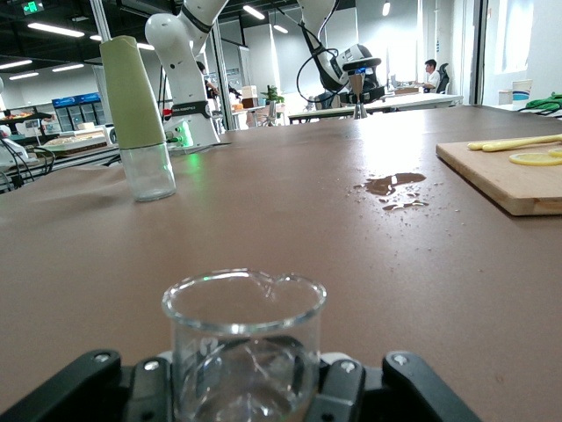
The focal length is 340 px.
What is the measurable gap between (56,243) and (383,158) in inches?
20.49

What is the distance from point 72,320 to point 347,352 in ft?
0.612

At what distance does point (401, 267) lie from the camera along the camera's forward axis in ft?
0.803

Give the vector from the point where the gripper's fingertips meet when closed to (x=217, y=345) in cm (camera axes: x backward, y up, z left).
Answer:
(4.7, 1.4, 1.2)

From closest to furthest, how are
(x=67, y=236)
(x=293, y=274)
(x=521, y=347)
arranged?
(x=521, y=347)
(x=293, y=274)
(x=67, y=236)

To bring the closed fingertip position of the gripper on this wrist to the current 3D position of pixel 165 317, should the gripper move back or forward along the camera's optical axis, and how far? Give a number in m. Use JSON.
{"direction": "forward", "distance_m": 0.057}

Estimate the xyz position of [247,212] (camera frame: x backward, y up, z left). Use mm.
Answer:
(-416, 0, 44)

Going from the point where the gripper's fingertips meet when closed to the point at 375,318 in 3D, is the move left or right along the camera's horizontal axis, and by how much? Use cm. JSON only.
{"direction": "right", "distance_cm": 6.4}

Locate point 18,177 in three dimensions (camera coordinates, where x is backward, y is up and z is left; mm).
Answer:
(-1344, 142, 1057)

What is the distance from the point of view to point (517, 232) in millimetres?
276

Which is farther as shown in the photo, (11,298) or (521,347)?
(11,298)

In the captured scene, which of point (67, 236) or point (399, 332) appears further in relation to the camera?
point (67, 236)

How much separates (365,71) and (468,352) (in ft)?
3.037

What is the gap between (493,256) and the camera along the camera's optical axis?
24.4 cm

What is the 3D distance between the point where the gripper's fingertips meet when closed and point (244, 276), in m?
0.030

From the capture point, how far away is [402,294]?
0.701 ft

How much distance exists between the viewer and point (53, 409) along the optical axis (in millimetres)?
83

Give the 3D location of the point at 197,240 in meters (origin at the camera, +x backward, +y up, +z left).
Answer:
(-0.345, -0.028, 0.088)

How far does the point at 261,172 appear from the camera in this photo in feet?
2.073

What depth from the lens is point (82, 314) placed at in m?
0.237

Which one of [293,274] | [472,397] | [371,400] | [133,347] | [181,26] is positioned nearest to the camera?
[371,400]

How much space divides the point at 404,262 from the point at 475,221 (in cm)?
10.5

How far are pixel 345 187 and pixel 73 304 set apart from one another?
13.45 inches

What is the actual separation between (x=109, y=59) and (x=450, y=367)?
0.542m

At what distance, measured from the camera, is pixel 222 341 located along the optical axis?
0.386ft

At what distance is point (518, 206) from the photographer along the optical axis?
300 mm

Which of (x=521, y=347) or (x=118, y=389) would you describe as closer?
(x=118, y=389)
